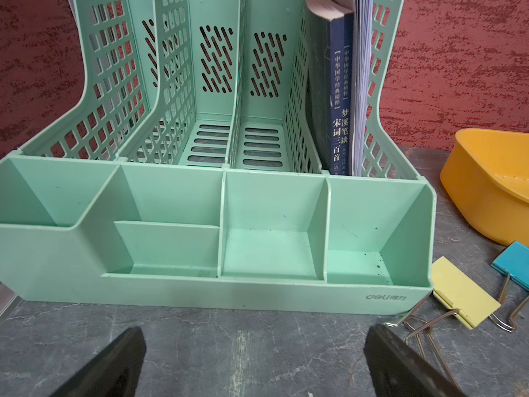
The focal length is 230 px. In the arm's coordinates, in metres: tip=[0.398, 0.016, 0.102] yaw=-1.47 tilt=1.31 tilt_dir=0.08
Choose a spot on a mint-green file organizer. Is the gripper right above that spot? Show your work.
Mint-green file organizer: at (177, 287)
Going straight down, the gripper lands at: (245, 394)
Gap right in the image ~ -0.053 m
Gap up in the image ~ 0.054 m
Image right, in the arm's axes = (cos(yaw), sin(yaw)) = (cos(-1.47), sin(-1.47)) = (0.101, -0.995)
Image up, in the arm's axes = (-sin(yaw), cos(yaw)) = (0.995, 0.101)
Move = gap right * image right + gap up * image up = -0.053 * (0.101, -0.995) + 0.054 * (0.995, 0.101) = (0.048, 0.058) m
Target = tip + move = (0.398, 0.016) + (0.048, 0.058) = (0.446, 0.074) m
Distance to move = sqrt(0.048**2 + 0.058**2) = 0.075 m
Lined up (within 0.02 m)? 0.075 >= 0.02, so no
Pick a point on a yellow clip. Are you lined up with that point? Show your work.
Yellow clip: at (464, 297)
Going straight down, the gripper lands at: (245, 394)
Gap right in the image ~ 0.183 m
Gap up in the image ~ 0.060 m
Image right, in the arm's axes = (cos(yaw), sin(yaw)) = (cos(-1.47), sin(-1.47)) = (0.101, -0.995)
Image up, in the arm's axes = (-sin(yaw), cos(yaw)) = (0.995, 0.101)
Move = gap right * image right + gap up * image up = 0.183 * (0.101, -0.995) + 0.060 * (0.995, 0.101) = (0.078, -0.176) m
Target = tip + move = (0.398, 0.016) + (0.078, -0.176) = (0.476, -0.160) m
Distance to move = sqrt(0.078**2 + (-0.176)**2) = 0.193 m
Lined up (within 0.02 m)? 0.193 >= 0.02, so no
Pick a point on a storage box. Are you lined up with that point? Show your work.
Storage box: at (499, 200)
Going straight down, the gripper lands at: (245, 394)
Gap right in the image ~ 0.263 m
Gap up in the image ~ 0.148 m
Image right, in the arm's axes = (cos(yaw), sin(yaw)) = (cos(-1.47), sin(-1.47)) = (0.101, -0.995)
Image up, in the arm's axes = (-sin(yaw), cos(yaw)) = (0.995, 0.101)
Move = gap right * image right + gap up * image up = 0.263 * (0.101, -0.995) + 0.148 * (0.995, 0.101) = (0.174, -0.247) m
Target = tip + move = (0.398, 0.016) + (0.174, -0.247) = (0.572, -0.231) m
Distance to move = sqrt(0.174**2 + (-0.247)**2) = 0.302 m
Lined up (within 0.02 m)? 0.302 >= 0.02, so no
